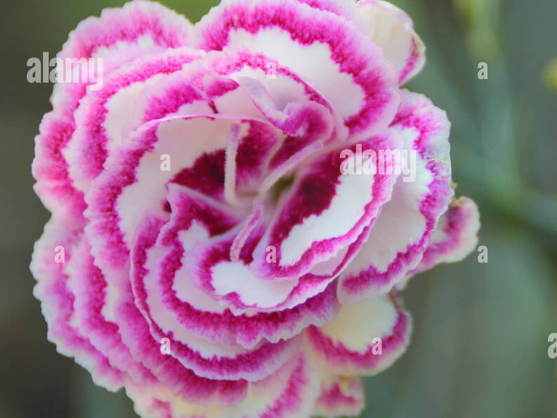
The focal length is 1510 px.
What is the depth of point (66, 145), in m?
0.16
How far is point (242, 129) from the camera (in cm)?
15.6
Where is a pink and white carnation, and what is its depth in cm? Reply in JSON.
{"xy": [240, 210], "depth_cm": 16.1}
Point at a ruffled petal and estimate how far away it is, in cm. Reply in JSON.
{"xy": [362, 337], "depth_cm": 16.2}
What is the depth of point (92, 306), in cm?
15.7
